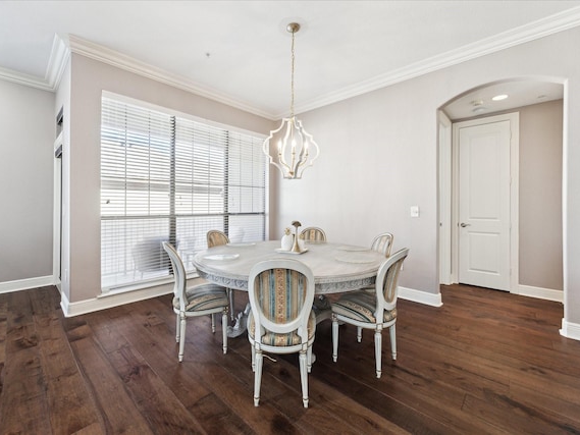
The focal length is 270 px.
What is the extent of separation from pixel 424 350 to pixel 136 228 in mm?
3457

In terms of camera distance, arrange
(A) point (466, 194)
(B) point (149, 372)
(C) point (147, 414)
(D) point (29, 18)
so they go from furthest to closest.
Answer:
(A) point (466, 194), (D) point (29, 18), (B) point (149, 372), (C) point (147, 414)

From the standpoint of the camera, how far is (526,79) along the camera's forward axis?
112 inches

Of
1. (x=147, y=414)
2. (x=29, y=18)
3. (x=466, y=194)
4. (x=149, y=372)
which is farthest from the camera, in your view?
(x=466, y=194)

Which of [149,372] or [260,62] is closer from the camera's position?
[149,372]

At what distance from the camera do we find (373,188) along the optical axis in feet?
12.7

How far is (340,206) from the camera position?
4237mm

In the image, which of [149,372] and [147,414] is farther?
[149,372]

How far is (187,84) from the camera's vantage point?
3.73 m

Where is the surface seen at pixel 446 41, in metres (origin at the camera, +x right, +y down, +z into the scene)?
(1.66, -1.88, 2.91)

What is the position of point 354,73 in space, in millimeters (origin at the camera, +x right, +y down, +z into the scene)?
(844, -1906, 3580)

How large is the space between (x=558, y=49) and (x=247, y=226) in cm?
434

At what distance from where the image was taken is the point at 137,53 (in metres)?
3.06

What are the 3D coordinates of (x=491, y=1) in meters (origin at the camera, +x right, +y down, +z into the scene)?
(1.73, -1.85, 2.36)

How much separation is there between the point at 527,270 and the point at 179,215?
5000mm

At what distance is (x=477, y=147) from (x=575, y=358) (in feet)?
10.1

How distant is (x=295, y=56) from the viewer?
3.15m

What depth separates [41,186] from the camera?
3.75m

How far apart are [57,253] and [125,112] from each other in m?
2.37

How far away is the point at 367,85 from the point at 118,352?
167 inches

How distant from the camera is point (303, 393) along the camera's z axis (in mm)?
1627

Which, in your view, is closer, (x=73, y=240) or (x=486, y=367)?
(x=486, y=367)

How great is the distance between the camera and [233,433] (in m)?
1.43
